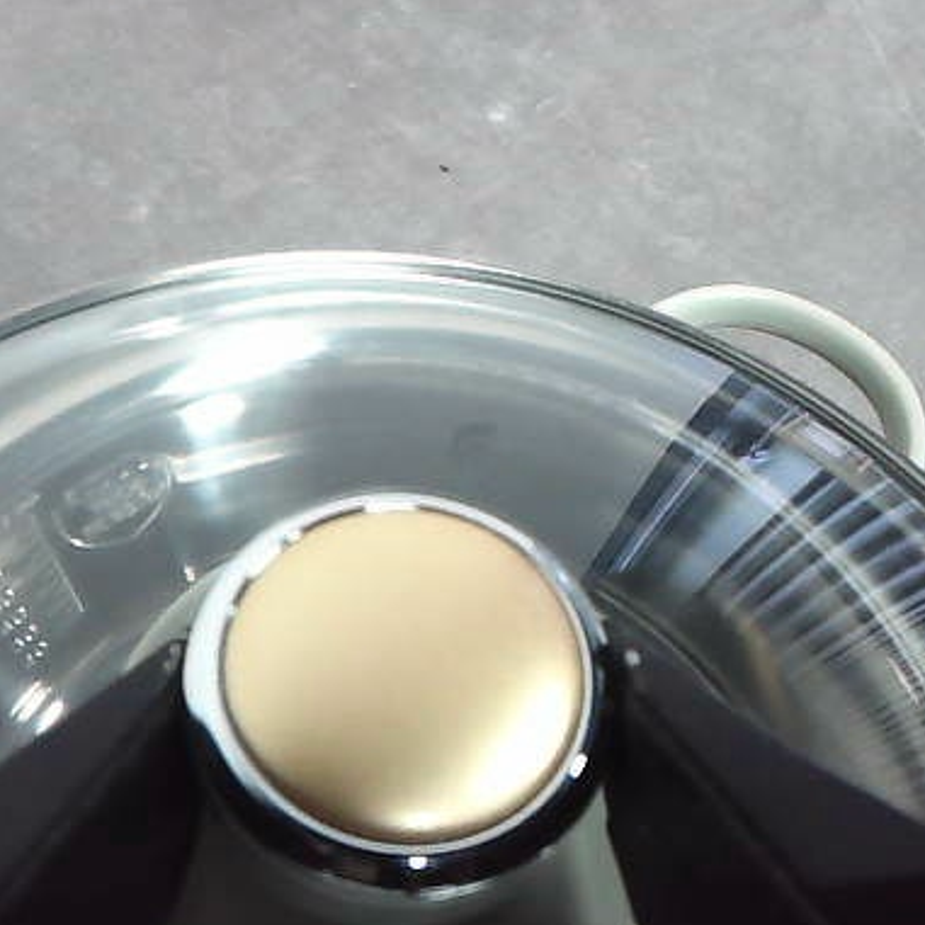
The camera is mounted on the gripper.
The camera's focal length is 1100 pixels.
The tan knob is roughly 35 mm across.
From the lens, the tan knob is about 105 mm away.
